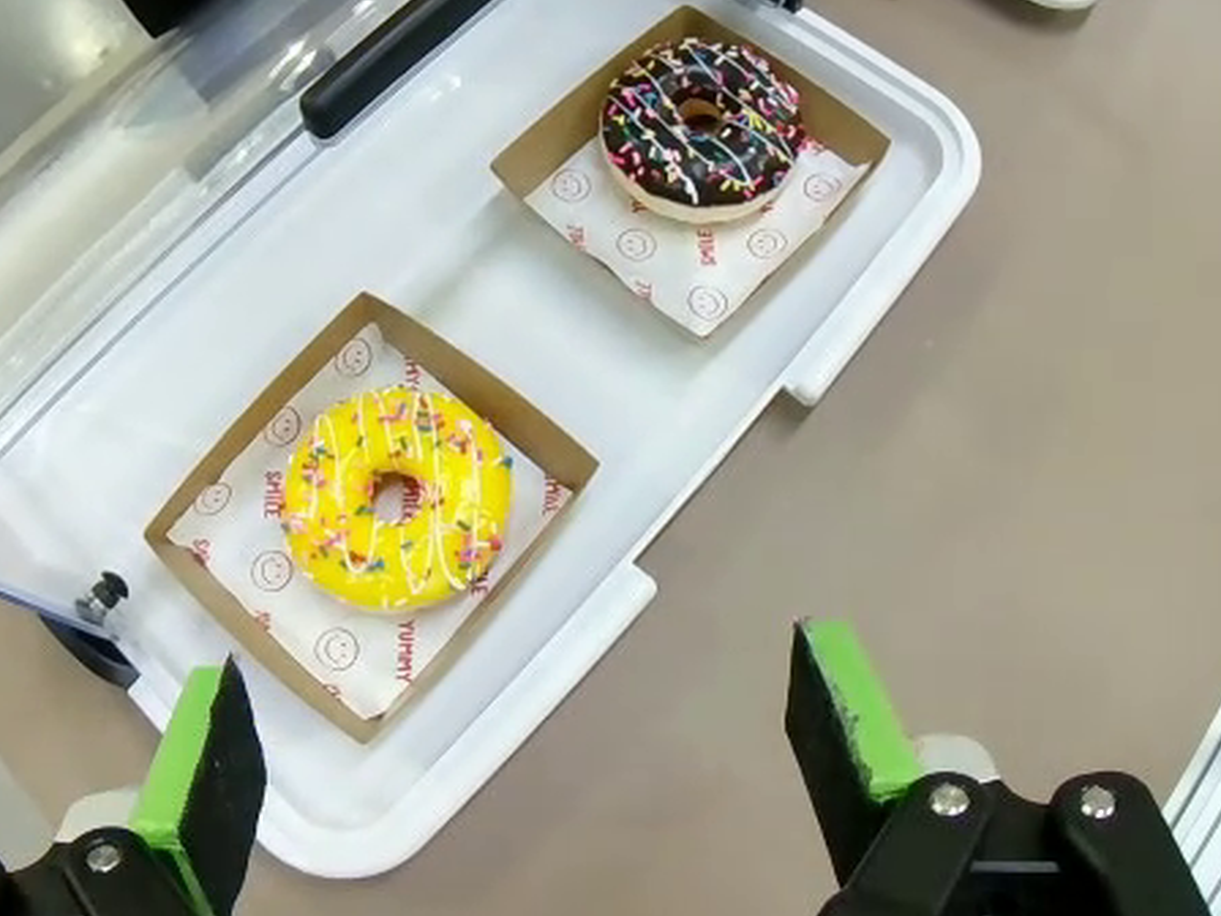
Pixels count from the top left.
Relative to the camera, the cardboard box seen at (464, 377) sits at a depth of 16 inches.
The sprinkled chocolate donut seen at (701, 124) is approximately 4 inches in width.
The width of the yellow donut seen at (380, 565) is 4 inches.
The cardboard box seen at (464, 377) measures 5 inches across.
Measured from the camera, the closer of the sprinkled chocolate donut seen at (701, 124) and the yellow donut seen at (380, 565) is the yellow donut.
